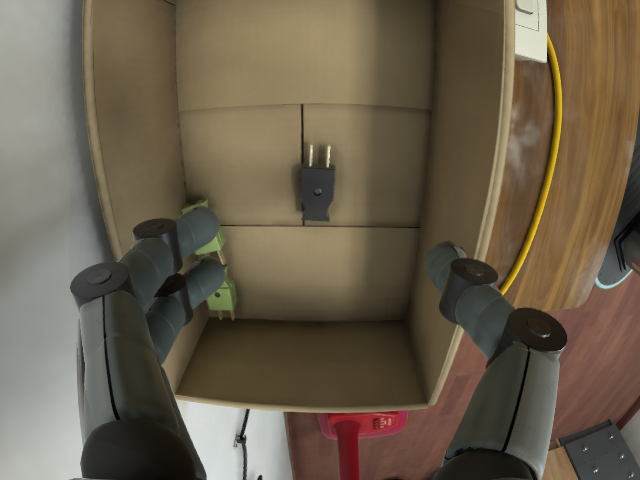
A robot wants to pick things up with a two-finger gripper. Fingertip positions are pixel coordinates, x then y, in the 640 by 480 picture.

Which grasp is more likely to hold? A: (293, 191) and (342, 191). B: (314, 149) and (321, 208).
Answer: A

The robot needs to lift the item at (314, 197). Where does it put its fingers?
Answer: [[287, 177], [348, 182]]

